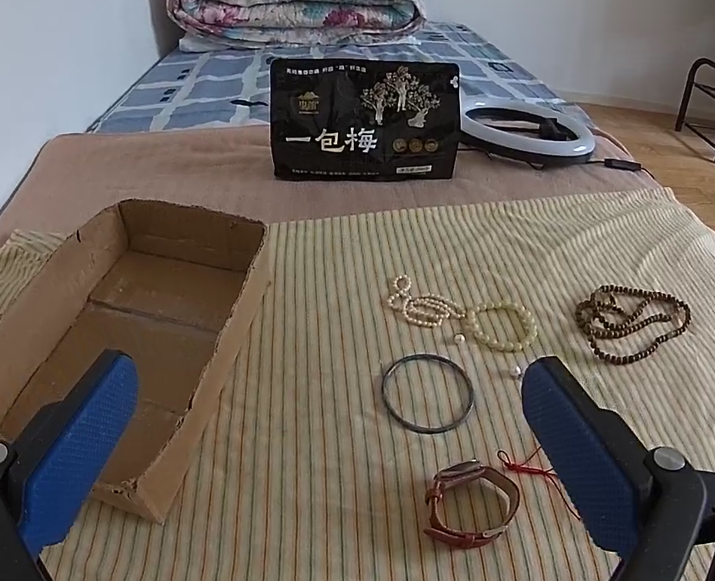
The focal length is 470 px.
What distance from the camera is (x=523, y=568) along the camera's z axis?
24.3cm

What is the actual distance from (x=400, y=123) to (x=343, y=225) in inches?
6.19

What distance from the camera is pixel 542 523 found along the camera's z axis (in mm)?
265

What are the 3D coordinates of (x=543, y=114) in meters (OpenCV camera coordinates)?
(0.344, -0.308, 0.754)

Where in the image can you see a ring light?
(528, 130)

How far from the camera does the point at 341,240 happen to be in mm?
480

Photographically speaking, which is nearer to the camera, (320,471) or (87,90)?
(320,471)

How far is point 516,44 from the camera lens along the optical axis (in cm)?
162.9

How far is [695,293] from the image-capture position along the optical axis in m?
0.428

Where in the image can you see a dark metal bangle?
(428, 395)

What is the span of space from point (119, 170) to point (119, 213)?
8.39 inches

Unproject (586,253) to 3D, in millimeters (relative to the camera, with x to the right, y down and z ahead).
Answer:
(253, -34, 470)

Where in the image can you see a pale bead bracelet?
[505, 327]

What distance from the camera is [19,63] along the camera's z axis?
0.487 meters

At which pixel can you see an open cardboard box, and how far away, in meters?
(143,330), 0.363 meters

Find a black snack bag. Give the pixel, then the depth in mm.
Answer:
(366,119), 538 mm

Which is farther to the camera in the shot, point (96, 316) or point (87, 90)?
point (87, 90)

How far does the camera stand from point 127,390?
0.344 feet

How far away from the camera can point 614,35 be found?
160.8 cm

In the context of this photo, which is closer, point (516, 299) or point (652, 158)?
point (516, 299)

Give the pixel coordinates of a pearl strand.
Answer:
(418, 304)

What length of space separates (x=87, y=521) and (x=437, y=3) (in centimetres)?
182.5

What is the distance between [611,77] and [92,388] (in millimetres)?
2278
